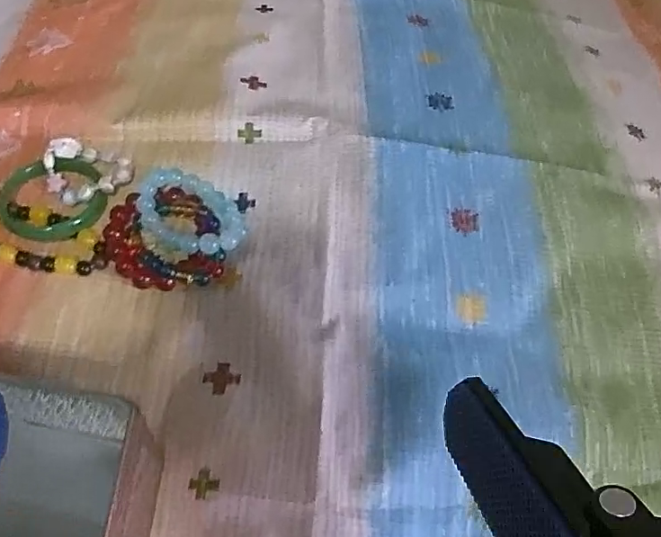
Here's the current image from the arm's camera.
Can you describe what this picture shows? Several colorful bracelets lie in a cluster on a striped cloth, with part of a grey box-like object at the lower left and a dark gripper finger at the lower right.
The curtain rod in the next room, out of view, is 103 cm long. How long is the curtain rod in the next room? The curtain rod in the next room is 103 cm long.
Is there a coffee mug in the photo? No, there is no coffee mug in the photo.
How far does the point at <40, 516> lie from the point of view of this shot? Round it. Around 22 centimeters
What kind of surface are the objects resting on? A striped, multicolored cloth
